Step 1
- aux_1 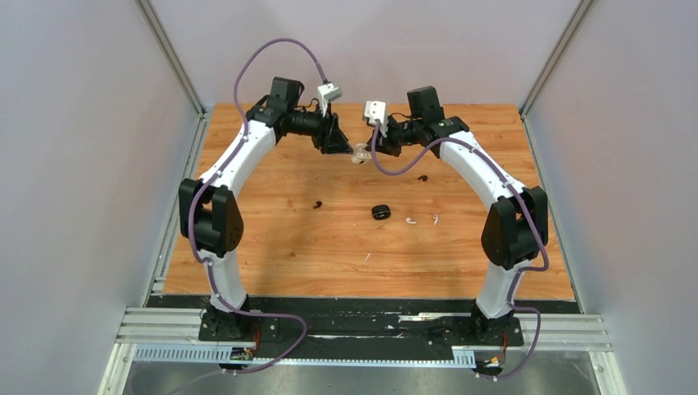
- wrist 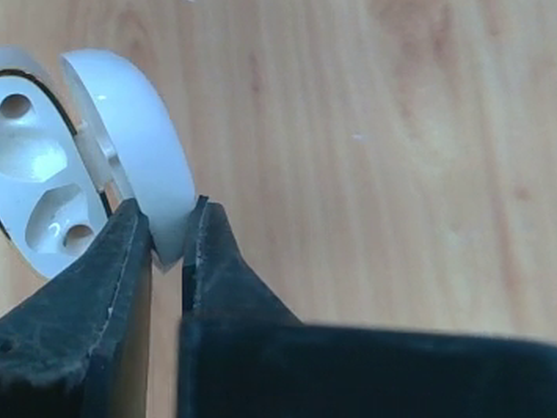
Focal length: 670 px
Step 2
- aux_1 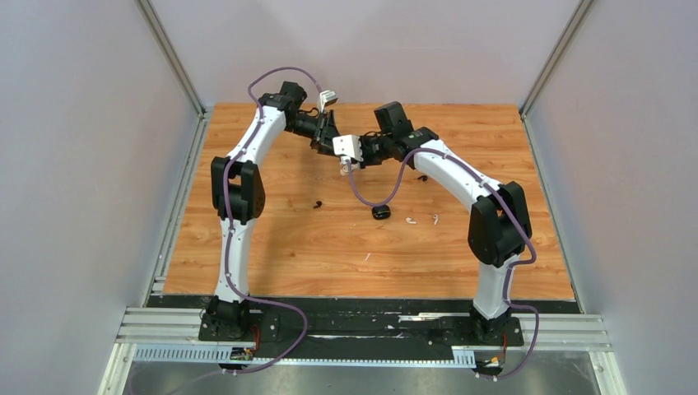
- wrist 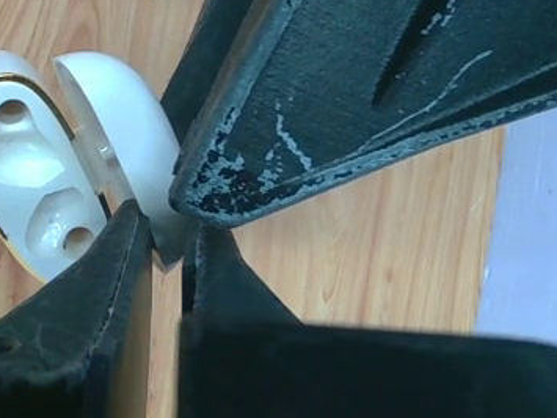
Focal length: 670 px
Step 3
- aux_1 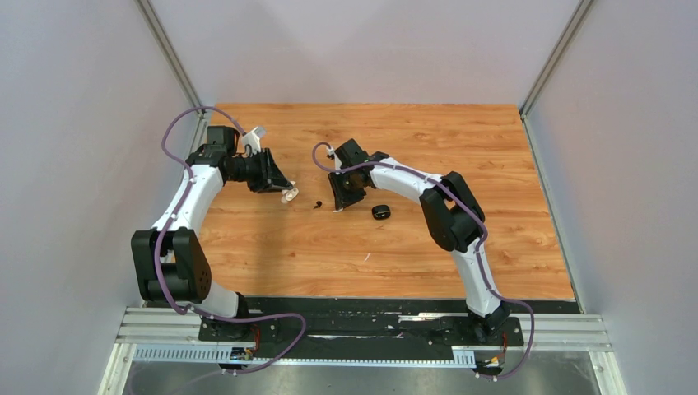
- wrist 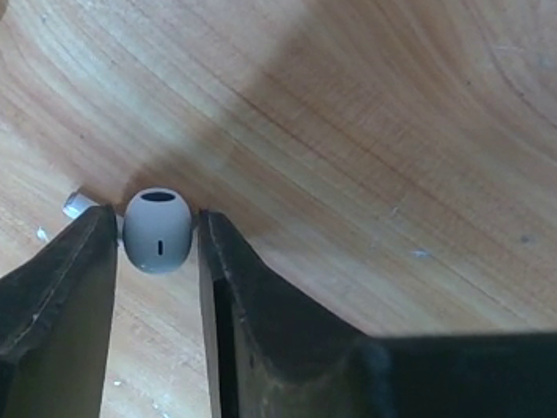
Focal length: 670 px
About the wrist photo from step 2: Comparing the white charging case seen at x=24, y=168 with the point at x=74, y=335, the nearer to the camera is the point at x=74, y=335.
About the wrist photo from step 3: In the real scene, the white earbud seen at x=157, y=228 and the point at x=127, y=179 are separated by 1.4 cm, point to point.
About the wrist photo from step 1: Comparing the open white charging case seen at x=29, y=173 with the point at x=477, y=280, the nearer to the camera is the open white charging case seen at x=29, y=173.
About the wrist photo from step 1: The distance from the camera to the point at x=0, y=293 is 32.0 cm.
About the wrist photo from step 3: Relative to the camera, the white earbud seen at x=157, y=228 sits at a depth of 14.7 cm.
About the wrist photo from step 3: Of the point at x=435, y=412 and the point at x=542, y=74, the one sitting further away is the point at x=542, y=74.
